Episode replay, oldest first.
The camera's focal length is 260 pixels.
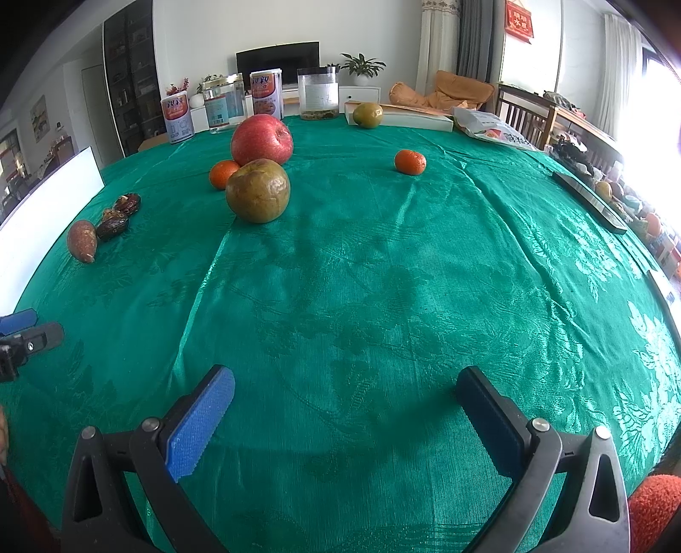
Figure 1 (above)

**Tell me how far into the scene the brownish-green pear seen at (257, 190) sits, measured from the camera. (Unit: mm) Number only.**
163

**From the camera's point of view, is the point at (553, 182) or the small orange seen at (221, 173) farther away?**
point at (553, 182)

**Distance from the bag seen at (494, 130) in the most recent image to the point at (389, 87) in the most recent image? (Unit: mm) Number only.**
2566

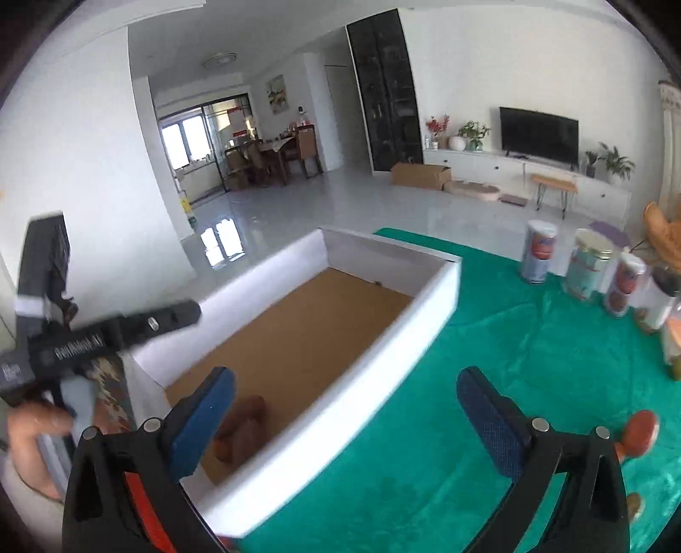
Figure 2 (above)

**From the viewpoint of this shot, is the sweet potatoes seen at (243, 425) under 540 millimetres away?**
yes

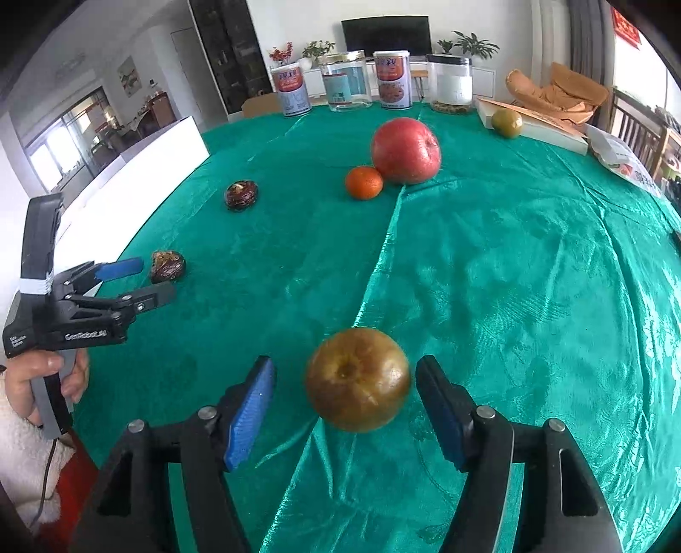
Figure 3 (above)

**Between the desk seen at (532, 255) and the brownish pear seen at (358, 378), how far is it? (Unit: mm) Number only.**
172

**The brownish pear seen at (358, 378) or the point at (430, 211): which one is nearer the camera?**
brownish pear seen at (358, 378)

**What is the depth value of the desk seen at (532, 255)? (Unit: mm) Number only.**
169

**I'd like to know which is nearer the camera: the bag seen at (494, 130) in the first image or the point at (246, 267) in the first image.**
point at (246, 267) in the first image

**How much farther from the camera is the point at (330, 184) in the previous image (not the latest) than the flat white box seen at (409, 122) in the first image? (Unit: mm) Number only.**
3015

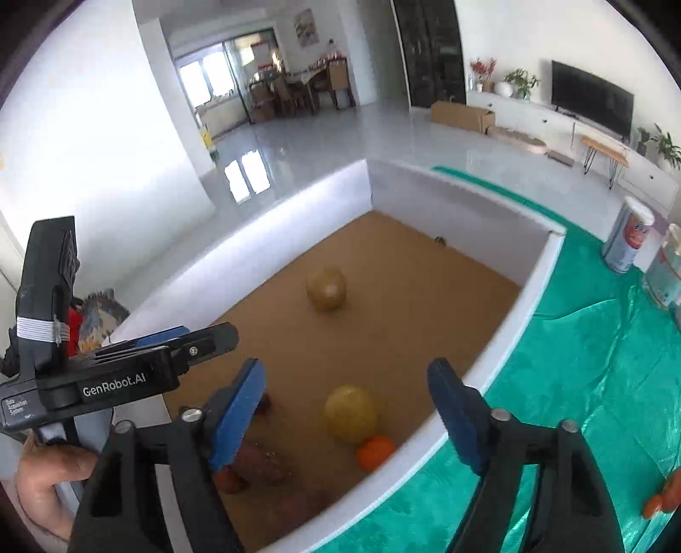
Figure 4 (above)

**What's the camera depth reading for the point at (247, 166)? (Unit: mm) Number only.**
2384

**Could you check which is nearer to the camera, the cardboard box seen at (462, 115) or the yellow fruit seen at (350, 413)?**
yellow fruit

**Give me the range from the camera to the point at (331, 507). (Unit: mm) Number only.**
103

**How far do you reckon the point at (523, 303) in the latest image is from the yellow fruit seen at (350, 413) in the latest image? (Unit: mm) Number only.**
153

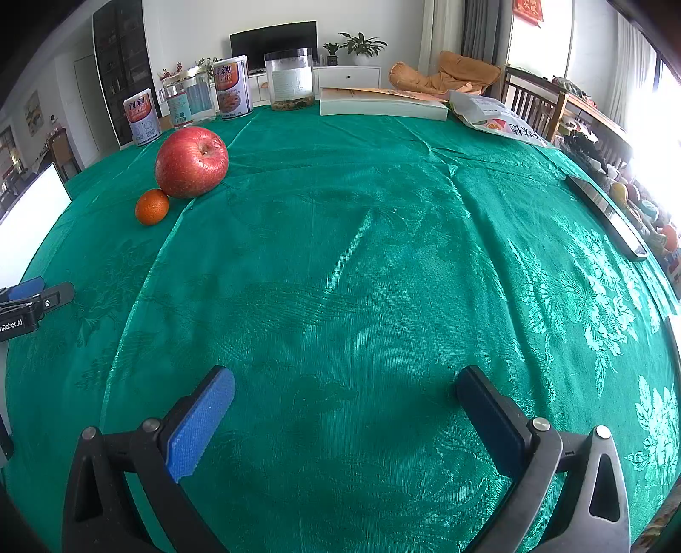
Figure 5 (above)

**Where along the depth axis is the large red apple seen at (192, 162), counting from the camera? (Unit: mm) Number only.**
165

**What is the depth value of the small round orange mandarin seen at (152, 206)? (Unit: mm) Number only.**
172

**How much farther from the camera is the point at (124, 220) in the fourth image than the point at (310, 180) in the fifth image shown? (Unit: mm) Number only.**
1105

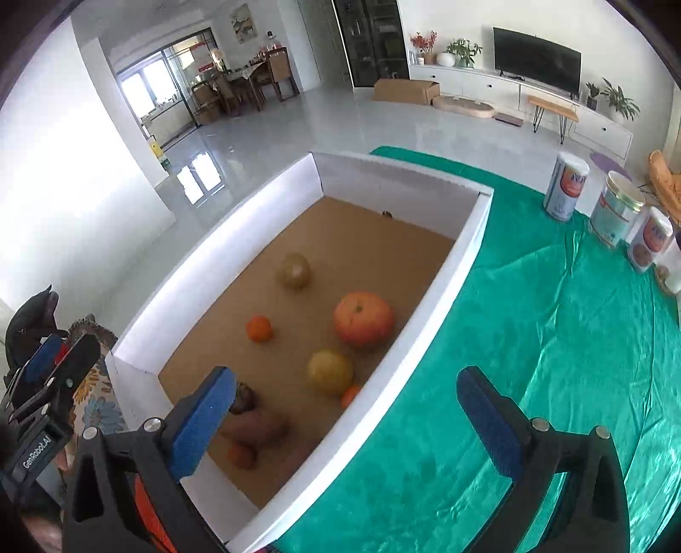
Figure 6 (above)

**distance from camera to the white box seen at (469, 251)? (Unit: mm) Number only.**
248

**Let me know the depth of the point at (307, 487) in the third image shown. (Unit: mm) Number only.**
110

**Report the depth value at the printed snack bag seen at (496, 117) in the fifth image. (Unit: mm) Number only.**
289

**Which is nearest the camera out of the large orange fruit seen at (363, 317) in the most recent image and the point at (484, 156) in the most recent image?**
large orange fruit seen at (363, 317) in the most recent image

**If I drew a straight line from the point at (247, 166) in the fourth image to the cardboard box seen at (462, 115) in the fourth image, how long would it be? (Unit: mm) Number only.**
2239

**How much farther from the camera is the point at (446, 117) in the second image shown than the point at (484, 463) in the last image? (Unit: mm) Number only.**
2104

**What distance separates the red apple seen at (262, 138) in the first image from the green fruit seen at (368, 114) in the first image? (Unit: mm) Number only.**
239

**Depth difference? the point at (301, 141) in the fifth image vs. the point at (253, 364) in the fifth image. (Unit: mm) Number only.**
150

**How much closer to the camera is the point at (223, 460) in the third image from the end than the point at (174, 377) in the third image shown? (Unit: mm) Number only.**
97

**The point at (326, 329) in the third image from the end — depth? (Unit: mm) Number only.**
293

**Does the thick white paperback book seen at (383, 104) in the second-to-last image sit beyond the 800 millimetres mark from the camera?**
no

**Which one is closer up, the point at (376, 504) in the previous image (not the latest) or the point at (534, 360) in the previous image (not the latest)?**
point at (376, 504) in the previous image (not the latest)

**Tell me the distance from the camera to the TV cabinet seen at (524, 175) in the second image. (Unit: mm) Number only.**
1959

